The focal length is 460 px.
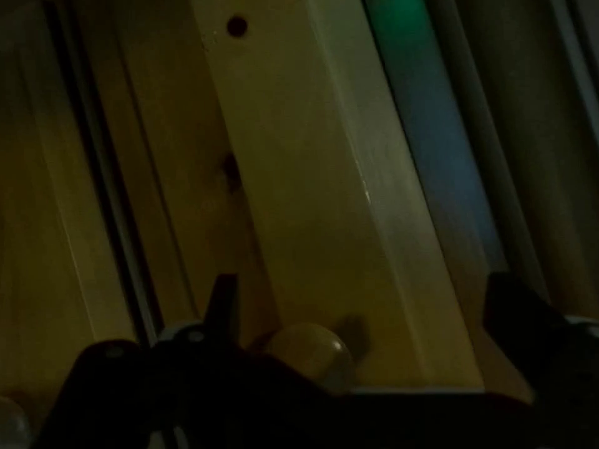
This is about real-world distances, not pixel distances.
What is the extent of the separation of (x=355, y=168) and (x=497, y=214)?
0.08 meters

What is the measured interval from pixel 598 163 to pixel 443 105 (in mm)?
74

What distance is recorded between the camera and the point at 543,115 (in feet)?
0.72

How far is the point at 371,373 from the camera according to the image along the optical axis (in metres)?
0.22

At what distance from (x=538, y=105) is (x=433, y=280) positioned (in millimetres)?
96

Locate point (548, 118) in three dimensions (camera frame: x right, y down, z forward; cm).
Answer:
(11.5, -4.9, 21.9)

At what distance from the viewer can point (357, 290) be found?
0.22m

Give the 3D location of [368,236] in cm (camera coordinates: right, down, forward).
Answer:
(3.3, 0.6, 22.2)

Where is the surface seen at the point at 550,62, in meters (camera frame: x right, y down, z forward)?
(0.115, -0.074, 0.216)

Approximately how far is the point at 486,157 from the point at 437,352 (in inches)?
3.97

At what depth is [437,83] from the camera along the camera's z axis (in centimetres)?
24.0

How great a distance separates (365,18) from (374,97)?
0.04 m

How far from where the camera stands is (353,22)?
0.23 metres

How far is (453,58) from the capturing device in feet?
0.78

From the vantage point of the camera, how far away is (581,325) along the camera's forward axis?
124 mm

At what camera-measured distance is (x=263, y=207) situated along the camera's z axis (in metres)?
0.23

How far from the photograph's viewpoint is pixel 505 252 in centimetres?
23.9
